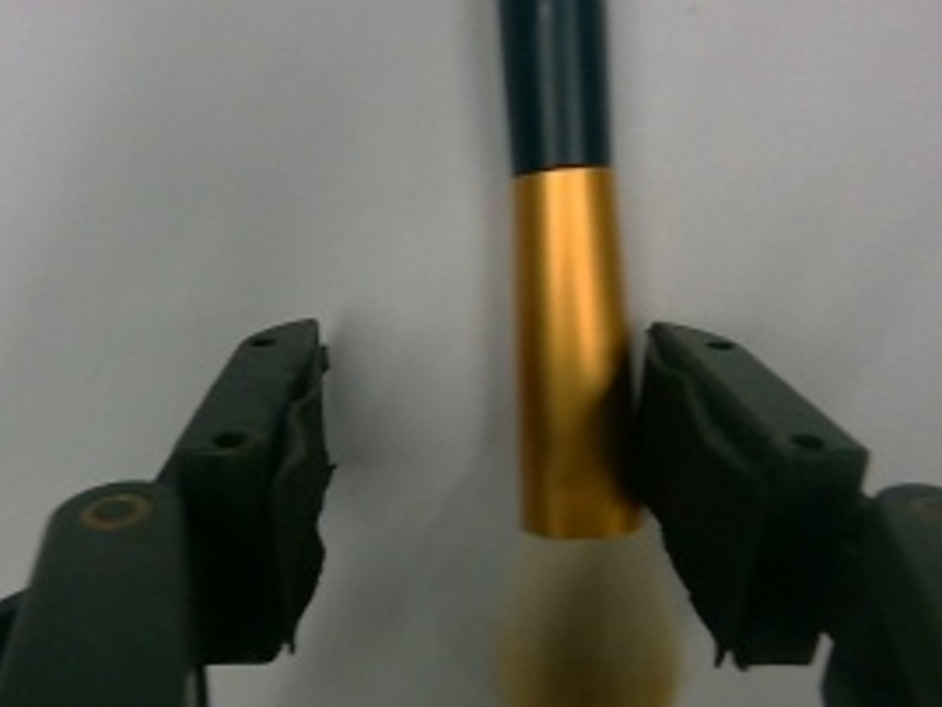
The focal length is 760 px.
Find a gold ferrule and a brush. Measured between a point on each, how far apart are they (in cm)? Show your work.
Gold ferrule: at (583, 505), depth ≈ 9.4 cm
Brush: at (586, 631), depth ≈ 10.2 cm
Difference across the image ≈ 1.8 cm
Depth difference = 10.2 - 9.4 = 0.8 cm
Distance = sqrt(difference across the image^2 + depth difference^2) = sqrt(1.8^2 + 0.8^2) = 2.0 cm
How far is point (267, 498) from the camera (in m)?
0.076
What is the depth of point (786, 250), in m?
0.104
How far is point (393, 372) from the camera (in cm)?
11.0
